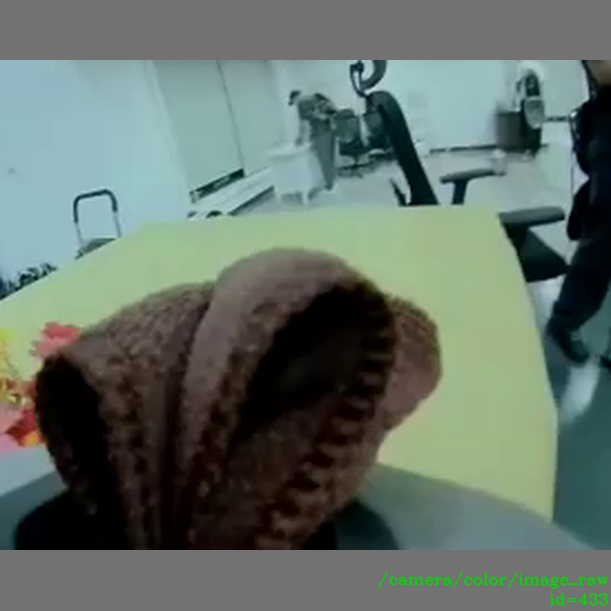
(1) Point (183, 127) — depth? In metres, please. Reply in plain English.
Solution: It's 3.88 meters away.
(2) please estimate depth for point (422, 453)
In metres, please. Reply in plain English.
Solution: That's 0.28 meters.
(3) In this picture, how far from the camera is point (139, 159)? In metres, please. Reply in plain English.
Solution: I'd say 3.16 meters.
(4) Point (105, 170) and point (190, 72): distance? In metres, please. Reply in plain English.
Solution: About 2.21 meters apart.
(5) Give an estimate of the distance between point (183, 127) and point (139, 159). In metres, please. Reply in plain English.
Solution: 1.07 meters or so.
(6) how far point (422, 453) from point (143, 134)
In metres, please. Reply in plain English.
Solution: It's about 3.95 meters.
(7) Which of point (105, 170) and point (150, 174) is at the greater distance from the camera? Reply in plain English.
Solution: Probably point (150, 174).
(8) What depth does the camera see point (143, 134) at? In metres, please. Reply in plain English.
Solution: Looks like 3.14 meters.
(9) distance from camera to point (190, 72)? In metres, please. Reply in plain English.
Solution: About 3.81 meters.
